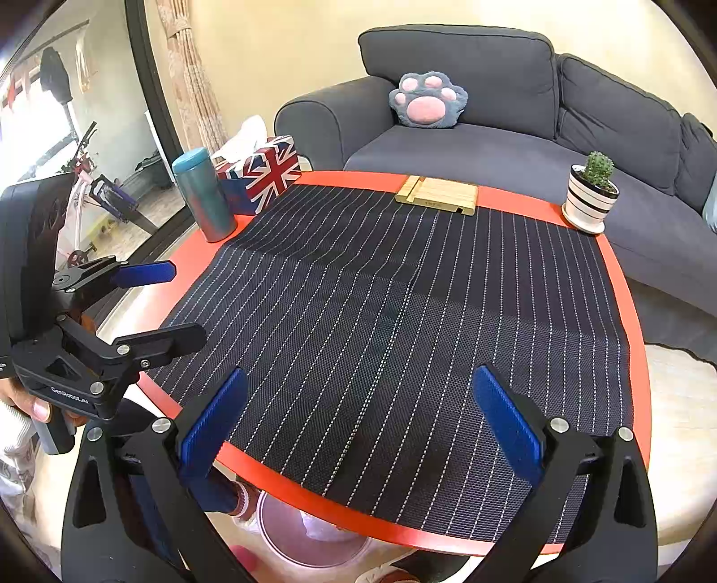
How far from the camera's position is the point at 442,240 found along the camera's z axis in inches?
14.00

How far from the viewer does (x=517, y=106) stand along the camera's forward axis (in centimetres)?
73.4

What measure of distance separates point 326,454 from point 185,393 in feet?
0.56

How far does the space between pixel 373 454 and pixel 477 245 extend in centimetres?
28.2

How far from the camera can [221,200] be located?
1.297 feet

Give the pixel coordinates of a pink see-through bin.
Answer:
(287,547)

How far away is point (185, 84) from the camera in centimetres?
85.6

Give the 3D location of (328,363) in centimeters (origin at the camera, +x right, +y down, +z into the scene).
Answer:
(-2.8, 6.9, 25.5)

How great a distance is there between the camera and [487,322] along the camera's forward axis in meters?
0.26

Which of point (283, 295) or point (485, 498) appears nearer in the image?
point (485, 498)

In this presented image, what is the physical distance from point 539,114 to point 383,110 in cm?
61.2

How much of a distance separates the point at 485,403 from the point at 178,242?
166.5 cm

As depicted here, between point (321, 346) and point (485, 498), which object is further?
point (321, 346)

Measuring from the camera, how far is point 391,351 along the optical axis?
256mm

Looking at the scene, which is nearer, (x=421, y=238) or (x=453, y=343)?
(x=453, y=343)

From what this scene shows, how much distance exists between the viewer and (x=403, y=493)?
0.549 ft

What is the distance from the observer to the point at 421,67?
2.490 feet

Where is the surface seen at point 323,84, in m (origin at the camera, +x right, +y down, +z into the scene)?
(-0.154, -0.923, 0.976)
